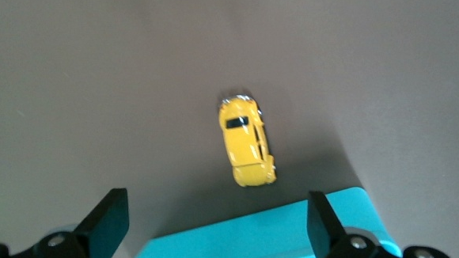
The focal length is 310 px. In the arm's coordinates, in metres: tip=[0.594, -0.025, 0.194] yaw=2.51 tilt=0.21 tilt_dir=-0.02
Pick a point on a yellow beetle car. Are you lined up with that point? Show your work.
Yellow beetle car: pixel (241, 123)
Going straight down, the gripper lands at: (259, 99)
Offset right in the image ≈ -0.015 m
Offset up in the image ≈ -0.020 m
Image right, in the arm's axes = (cos(yaw), sin(yaw)) = (cos(2.51), sin(2.51)) = (-0.807, 0.590)
Image up, in the arm's axes = (-sin(yaw), cos(yaw)) = (-0.590, -0.807)
Move = offset right × image right + offset up × image up = -0.015 × (-0.807, 0.590) + (-0.020) × (-0.590, -0.807) = (0.024, 0.007) m
Goal = tip + move = (0.594, -0.025) + (0.024, 0.007) = (0.618, -0.018) m
Distance to move = √(0.024² + 0.007²) = 0.025 m
Lined up (within 0.02 m)? 0.025 ≥ 0.02, so no
